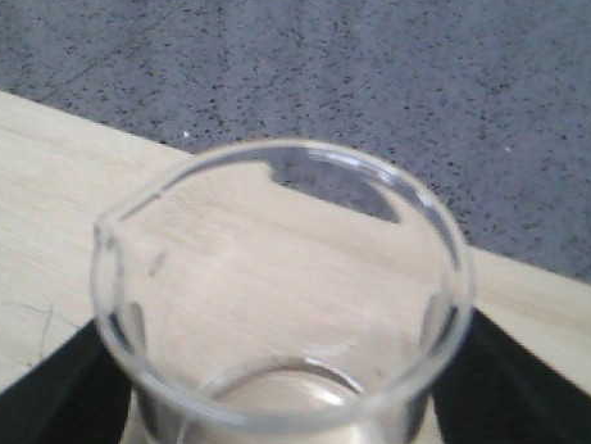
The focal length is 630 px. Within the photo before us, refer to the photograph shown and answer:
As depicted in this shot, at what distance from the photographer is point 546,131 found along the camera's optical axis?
0.789 ft

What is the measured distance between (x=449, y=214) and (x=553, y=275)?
0.05 meters

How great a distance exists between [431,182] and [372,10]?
0.459ft

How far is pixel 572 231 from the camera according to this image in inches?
7.85

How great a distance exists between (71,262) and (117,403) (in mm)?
67

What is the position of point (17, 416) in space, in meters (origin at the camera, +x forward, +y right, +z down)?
(0.080, -0.034, 0.024)

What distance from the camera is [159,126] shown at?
0.24 metres

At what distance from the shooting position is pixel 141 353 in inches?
3.78

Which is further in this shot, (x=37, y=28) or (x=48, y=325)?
(x=37, y=28)

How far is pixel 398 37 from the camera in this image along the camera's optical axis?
0.970ft

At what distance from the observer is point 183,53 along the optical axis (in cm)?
28.1

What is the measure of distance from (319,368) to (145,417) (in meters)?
0.04

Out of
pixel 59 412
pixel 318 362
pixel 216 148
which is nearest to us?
pixel 59 412

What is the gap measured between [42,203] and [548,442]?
14.8cm

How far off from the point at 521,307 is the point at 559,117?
12.4 cm

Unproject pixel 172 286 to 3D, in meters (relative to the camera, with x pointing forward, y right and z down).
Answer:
(0.138, -0.027, 0.014)

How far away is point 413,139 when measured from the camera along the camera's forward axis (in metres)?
0.23

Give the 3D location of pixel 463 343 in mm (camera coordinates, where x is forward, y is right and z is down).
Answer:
(101, 26, 19)

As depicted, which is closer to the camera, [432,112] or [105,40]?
[432,112]

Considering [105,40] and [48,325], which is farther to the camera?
[105,40]

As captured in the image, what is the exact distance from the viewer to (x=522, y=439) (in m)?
0.08

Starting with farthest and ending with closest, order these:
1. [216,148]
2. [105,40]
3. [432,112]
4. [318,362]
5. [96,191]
[105,40] > [432,112] > [216,148] > [96,191] > [318,362]

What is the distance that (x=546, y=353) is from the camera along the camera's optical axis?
0.470 ft
